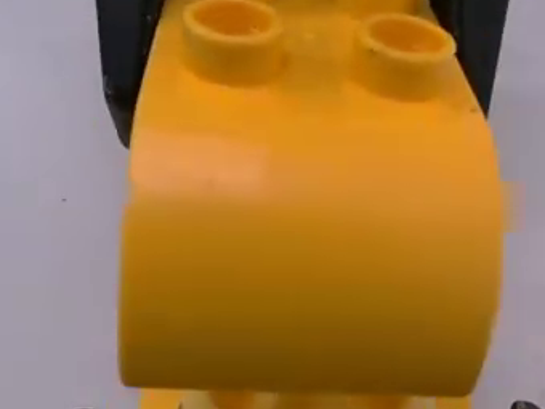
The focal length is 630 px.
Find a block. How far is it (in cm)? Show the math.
Location: (314, 222)
Edges: (131, 159), (497, 177)
Apparent size = sqrt((497 - 131)^2 + (177 - 159)^2) = 366 px
Actual size: about 3.1 cm
Distance from the camera = focal length * actual size / apparent size = 630 * 3.1 / 366 = 5.3 cm
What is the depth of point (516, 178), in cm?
15.7
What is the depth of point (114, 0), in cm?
6.6
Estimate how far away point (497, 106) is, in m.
0.175
